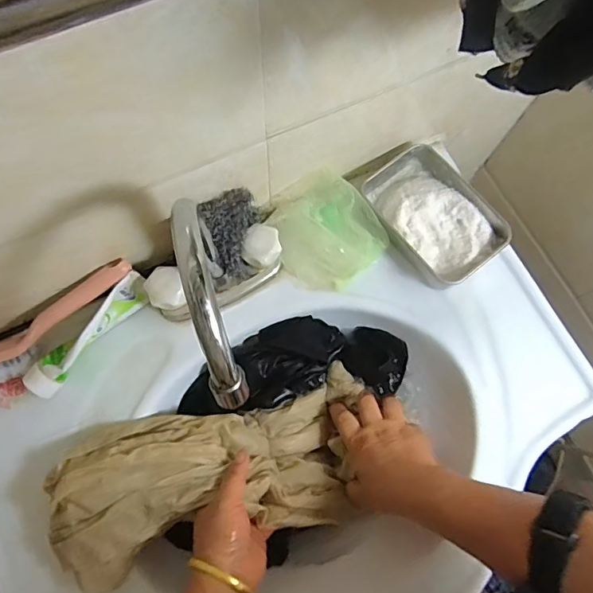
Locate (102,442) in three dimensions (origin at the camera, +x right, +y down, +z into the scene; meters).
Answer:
(-0.180, 0.136, 0.455)

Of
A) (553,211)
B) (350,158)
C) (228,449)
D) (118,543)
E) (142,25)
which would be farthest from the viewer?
(553,211)

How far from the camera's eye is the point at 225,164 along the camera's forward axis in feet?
1.367

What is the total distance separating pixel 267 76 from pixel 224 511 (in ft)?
1.155

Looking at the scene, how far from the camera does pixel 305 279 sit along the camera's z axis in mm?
529

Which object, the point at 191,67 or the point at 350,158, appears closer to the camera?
the point at 191,67

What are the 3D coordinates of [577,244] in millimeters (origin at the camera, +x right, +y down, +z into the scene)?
(377, -70, 653)

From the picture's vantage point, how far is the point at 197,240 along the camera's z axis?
30.4 centimetres

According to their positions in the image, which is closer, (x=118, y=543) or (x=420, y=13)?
(x=420, y=13)

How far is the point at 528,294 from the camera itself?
1.724ft

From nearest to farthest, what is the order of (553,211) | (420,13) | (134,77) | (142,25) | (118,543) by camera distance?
(142,25) → (134,77) → (420,13) → (118,543) → (553,211)

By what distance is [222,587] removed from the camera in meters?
0.383

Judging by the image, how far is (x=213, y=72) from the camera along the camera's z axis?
0.313 meters

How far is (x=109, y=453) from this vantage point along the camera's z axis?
17.33 inches

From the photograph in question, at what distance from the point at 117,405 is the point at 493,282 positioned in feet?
1.387

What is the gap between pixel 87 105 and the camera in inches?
11.77

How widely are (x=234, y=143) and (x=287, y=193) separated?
134 mm

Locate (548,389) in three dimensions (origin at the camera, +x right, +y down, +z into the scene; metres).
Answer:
(0.260, 0.096, 0.506)

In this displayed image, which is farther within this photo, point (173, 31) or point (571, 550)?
point (571, 550)

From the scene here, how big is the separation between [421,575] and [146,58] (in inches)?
19.47

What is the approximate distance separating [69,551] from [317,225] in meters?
0.380

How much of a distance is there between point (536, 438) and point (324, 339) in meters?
0.238

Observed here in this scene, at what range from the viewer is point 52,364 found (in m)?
0.465
